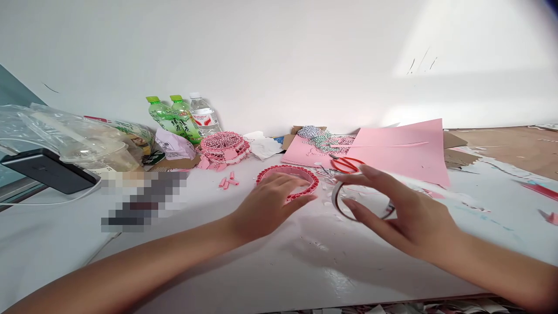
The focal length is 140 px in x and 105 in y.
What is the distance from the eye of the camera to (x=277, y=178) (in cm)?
21.3

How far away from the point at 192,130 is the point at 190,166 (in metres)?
0.187

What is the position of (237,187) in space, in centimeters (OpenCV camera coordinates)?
(-8.6, 8.8, 32.2)

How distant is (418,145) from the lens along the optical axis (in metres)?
0.400

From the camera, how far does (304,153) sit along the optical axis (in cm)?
44.3

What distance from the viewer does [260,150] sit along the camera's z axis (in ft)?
1.531

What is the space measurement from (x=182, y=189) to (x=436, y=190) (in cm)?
43.6

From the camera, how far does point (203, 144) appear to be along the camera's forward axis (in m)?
0.411

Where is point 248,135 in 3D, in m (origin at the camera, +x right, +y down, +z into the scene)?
(-0.101, -0.121, 0.542)

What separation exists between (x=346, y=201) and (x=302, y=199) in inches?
2.27

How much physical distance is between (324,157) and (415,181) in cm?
25.0

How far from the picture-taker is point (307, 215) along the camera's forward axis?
25.1cm

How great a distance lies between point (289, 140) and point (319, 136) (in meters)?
0.112

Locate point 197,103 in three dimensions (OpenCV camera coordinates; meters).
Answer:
(-0.227, -0.215, 0.412)

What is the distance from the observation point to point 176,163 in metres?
0.421

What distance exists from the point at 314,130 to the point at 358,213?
1.393 ft

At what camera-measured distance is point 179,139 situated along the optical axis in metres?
0.374

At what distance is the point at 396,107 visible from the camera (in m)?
0.529
